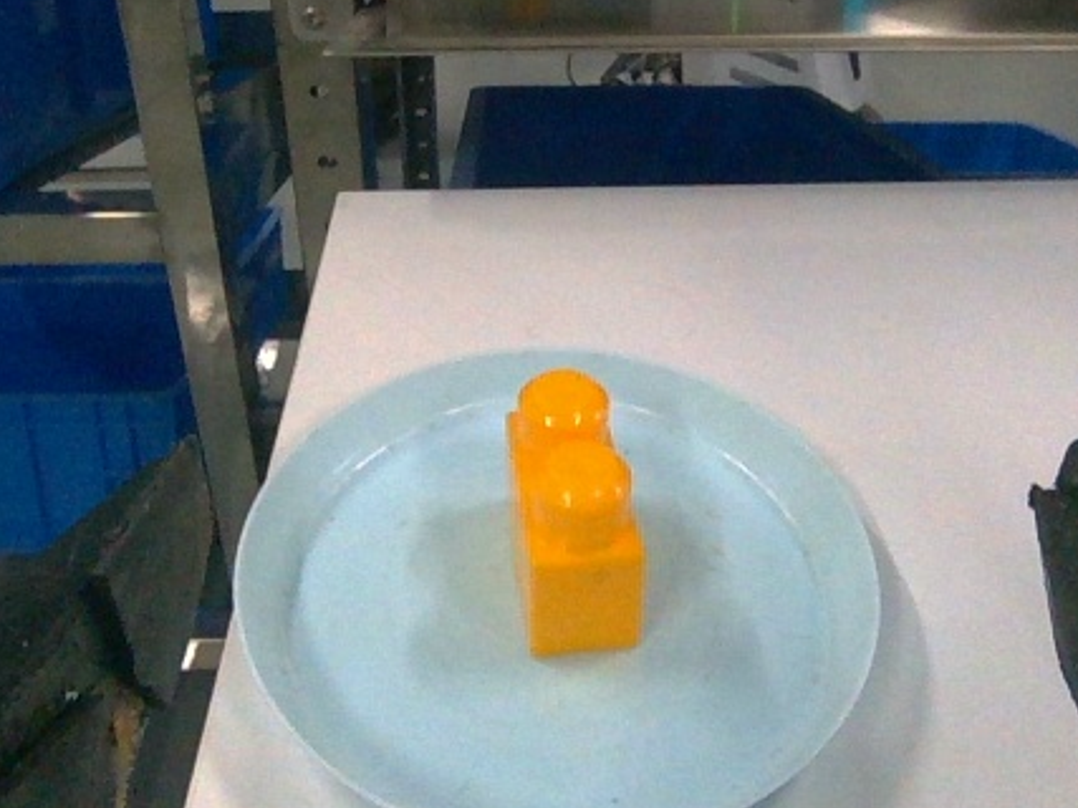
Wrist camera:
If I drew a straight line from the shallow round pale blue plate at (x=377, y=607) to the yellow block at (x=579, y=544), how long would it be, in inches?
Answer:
Measured in 3D, the distance from the shallow round pale blue plate at (x=377, y=607) to the yellow block at (x=579, y=544) is 2.7 in.
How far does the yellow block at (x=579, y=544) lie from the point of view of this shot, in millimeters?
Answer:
In this image, the depth of the yellow block at (x=579, y=544) is roughly 258 mm.
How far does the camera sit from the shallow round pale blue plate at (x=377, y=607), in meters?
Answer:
The shallow round pale blue plate at (x=377, y=607) appears at a camera distance of 0.290 m.
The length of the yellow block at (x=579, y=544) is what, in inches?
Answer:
The longest visible dimension of the yellow block at (x=579, y=544) is 3.0 in.
